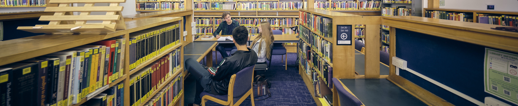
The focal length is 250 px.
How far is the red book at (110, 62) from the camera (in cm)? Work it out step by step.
Edges: (95, 41), (116, 79)
True span: about 19.6 cm
Span in the image = sqrt((116 - 95)^2 + (79 - 41)^2) = 43 px
Depth = focal length * true span / span in the image = 250 * 19.6 / 43 = 114.0 cm
